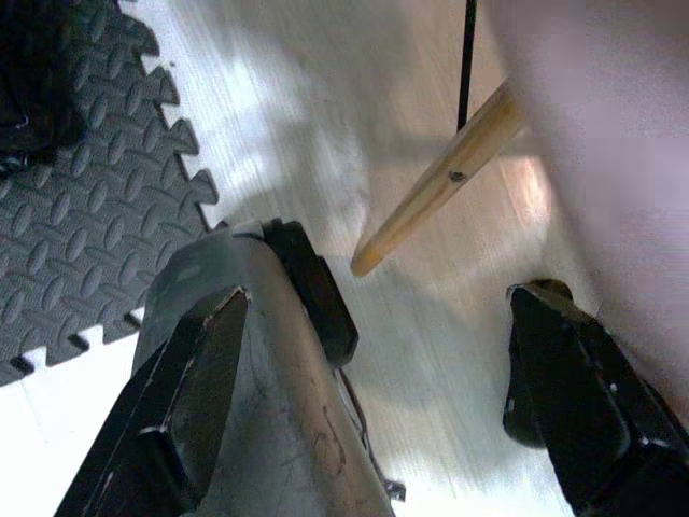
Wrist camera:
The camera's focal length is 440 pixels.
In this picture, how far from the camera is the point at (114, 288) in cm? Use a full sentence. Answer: Measured from the camera, the point at (114, 288) is 43.6 cm away.
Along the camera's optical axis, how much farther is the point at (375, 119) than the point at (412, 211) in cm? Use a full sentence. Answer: From the camera, the point at (375, 119) is more distant than the point at (412, 211) by 14.7 cm.
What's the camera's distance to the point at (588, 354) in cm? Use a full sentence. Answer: From the lens, the point at (588, 354) is about 7.7 cm away.
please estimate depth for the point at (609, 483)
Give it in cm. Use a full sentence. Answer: The distance between the lens and the point at (609, 483) is 7.0 cm.
